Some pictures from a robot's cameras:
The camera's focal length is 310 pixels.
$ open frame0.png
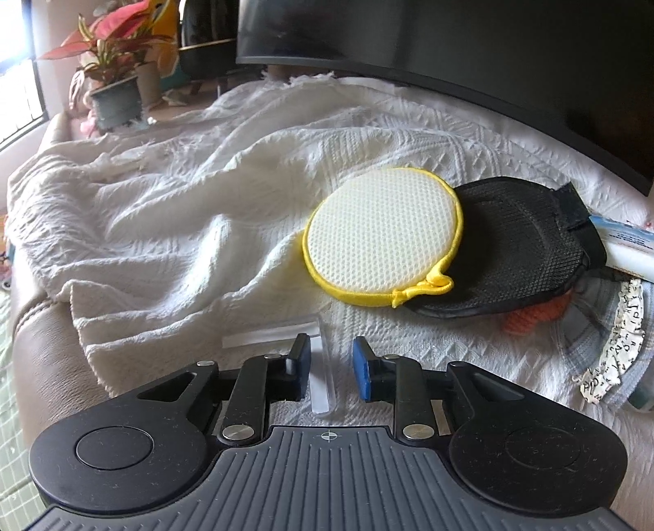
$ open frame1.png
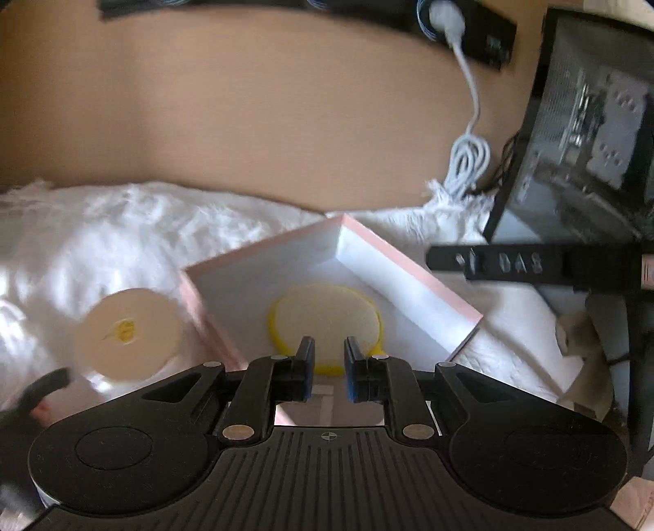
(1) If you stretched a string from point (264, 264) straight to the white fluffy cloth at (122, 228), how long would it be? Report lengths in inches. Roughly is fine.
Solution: Around 6 in.
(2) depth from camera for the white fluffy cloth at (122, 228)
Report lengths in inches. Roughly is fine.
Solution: Around 10 in.
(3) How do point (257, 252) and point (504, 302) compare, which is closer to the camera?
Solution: Point (257, 252).
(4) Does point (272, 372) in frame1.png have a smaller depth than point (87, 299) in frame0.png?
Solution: Yes.
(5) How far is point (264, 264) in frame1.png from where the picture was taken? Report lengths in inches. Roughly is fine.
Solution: Around 12 in.
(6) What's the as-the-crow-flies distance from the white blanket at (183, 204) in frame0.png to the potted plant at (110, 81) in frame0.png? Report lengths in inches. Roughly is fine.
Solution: Around 14 in.
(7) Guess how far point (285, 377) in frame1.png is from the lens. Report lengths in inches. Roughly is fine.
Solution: Around 4 in.
